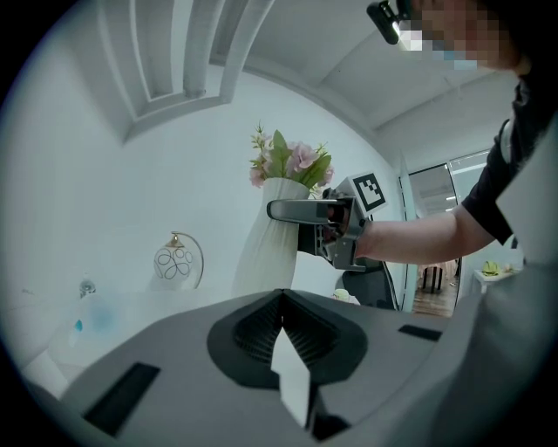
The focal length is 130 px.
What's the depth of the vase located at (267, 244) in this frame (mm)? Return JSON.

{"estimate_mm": 180}

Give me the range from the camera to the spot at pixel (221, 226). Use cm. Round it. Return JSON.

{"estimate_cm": 56}

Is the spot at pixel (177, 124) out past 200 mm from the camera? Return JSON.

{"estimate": true}

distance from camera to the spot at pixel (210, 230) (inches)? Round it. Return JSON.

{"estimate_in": 21}

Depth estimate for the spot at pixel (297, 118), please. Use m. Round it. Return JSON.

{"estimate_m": 0.86}

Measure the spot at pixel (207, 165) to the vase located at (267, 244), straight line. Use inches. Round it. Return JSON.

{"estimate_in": 23}

